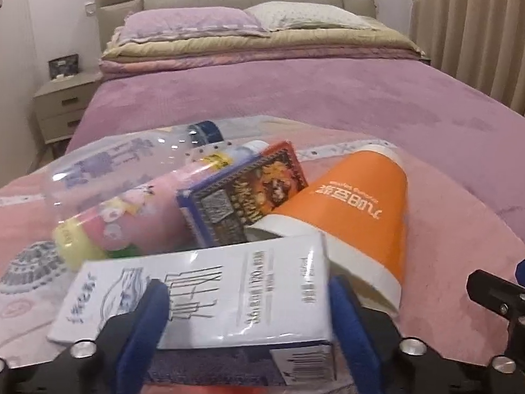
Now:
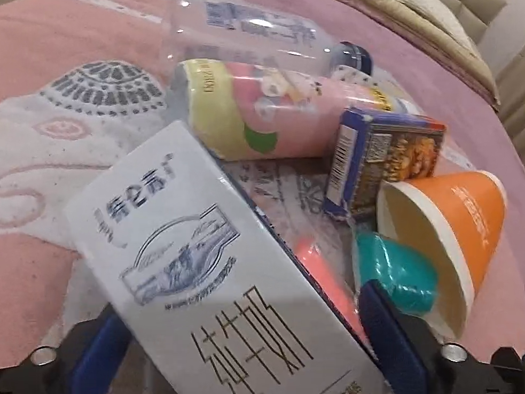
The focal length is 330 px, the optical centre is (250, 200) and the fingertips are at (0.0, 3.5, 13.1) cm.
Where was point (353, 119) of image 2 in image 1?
[181, 199]
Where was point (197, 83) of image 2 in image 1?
[61, 241]
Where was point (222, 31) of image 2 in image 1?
[80, 187]
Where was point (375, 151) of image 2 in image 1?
[216, 210]
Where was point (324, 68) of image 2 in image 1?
[179, 161]
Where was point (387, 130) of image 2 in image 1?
[214, 189]
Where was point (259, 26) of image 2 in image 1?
[104, 167]
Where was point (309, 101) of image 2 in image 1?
[145, 205]
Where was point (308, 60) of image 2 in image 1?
[159, 165]
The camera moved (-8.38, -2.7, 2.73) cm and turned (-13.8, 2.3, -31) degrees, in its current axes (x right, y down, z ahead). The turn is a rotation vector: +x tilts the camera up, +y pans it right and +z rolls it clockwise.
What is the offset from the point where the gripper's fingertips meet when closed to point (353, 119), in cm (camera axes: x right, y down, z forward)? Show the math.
In image 1: (181, 199)
Lens distortion: small
Corrected for the turn = (181, 199) rotated by (13.8, -2.3, 31) degrees = (197, 80)
Parallax in x = 197 - 353 = -156 px
Pixels from centre = 197 - 250 = -53 px
Depth = (focal length * move right - pixels from centre * move ahead) / parallax = (330 * (-8.38) - (-53) * 2.73) / (-156) = (-2765.4 - (-144.69)) / (-156) = -2620.71 / (-156) = 16.8 cm
Right of the camera ≈ 5.5 cm
Down from the camera ≈ -4.4 cm
From the fingertips = (right, down, depth) - fingertips = (5.5, -4.4, 16.8) - (0.0, 3.5, 13.1) = (5.5, -7.9, 3.7) cm
Is that point where the fingertips would close? no
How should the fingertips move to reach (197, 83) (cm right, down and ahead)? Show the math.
In image 1: (61, 241)
Lens distortion: too large to triangulate
Depth by eye ≈ 14.1 cm
Right of the camera ≈ -2.4 cm
Down from the camera ≈ -5.3 cm
From the fingertips = (right, down, depth) - fingertips = (-2.4, -5.3, 14.1) - (0.0, 3.5, 13.1) = (-2.4, -8.8, 1.0) cm
Is that point where the fingertips would close? no
